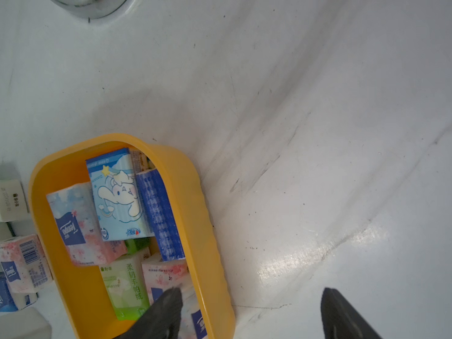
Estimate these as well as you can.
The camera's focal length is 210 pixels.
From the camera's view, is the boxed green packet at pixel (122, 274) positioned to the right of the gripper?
No.
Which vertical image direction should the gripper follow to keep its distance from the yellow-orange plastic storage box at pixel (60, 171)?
Down.
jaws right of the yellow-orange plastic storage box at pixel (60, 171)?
Yes.
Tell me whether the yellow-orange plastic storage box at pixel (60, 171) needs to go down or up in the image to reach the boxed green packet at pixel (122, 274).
Down.
